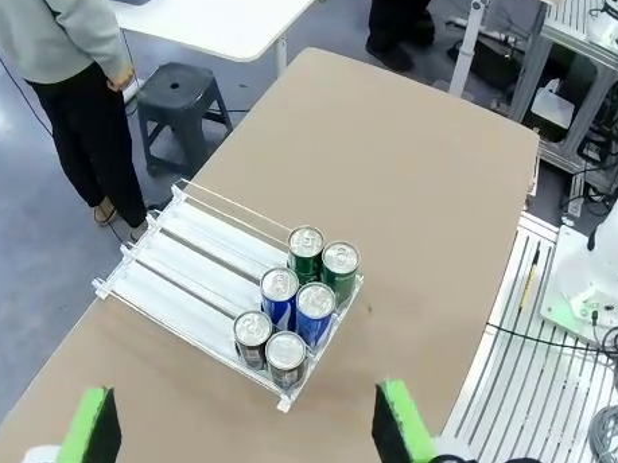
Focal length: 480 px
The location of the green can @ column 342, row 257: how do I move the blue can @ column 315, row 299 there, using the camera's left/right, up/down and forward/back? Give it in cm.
right: 4.1 / up: 5.3 / forward: 2.9

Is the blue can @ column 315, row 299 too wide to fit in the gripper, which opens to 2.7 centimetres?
yes

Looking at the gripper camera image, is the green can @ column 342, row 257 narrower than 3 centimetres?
no

